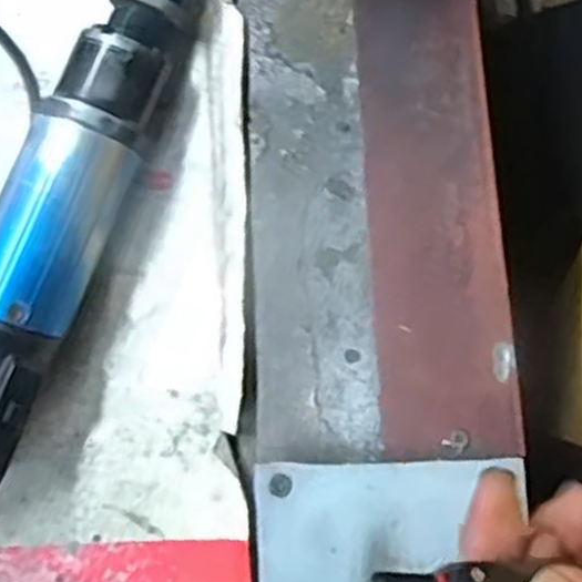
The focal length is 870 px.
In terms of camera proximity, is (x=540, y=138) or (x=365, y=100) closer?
(x=365, y=100)

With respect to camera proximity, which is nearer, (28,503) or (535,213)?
(28,503)

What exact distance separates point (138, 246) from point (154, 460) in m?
0.078

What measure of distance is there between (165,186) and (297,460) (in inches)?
4.43

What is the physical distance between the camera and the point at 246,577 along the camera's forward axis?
1.023ft

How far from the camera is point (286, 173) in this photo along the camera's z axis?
1.080ft

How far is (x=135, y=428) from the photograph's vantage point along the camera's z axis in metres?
0.324

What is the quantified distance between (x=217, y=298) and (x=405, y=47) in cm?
12.1

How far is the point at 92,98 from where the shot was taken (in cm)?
29.8

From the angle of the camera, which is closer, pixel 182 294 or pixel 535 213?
pixel 182 294

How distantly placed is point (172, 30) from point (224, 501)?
17.0 centimetres

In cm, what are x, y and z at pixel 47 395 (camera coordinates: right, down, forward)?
(-8.8, 3.7, 32.9)

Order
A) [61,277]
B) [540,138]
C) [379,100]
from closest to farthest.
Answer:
[61,277], [379,100], [540,138]

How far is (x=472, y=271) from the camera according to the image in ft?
1.035

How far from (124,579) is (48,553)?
2.9cm

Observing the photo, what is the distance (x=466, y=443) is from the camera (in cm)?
31.0

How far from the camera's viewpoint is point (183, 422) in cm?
32.1

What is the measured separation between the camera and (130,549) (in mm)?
320

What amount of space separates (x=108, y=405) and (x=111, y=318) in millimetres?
31

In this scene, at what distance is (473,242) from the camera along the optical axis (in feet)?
1.038

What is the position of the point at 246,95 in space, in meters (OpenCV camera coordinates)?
(-0.017, -0.076, 0.333)

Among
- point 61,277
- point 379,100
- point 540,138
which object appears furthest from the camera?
point 540,138

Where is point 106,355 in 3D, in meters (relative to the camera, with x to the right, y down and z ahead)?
(-0.067, 0.023, 0.328)
